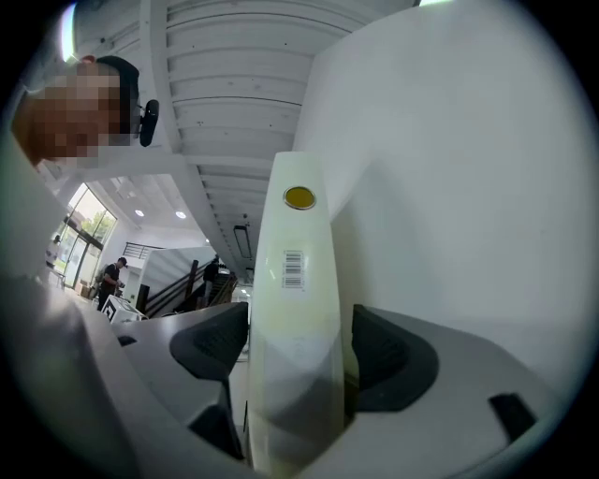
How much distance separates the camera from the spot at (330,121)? 12.1 in
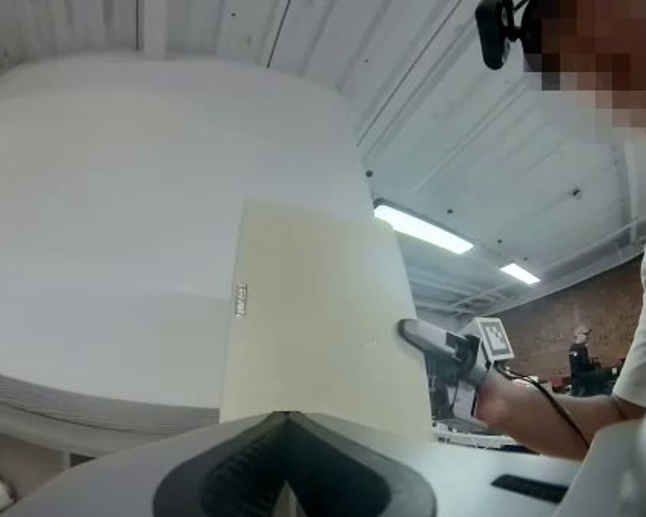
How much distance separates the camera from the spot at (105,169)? 17.8 in
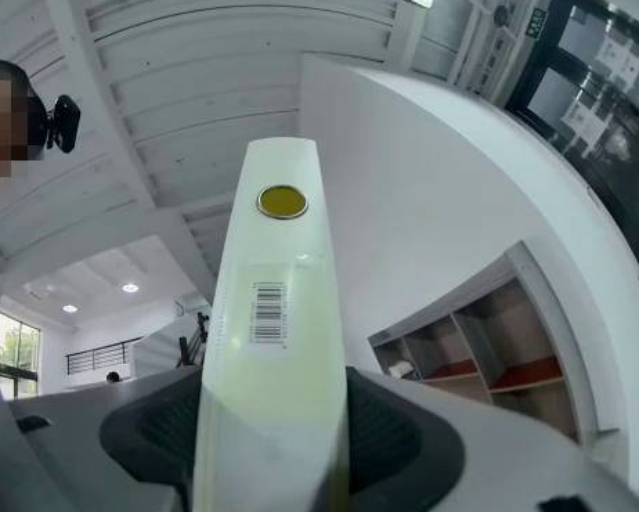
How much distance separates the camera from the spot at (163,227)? 57.6 in
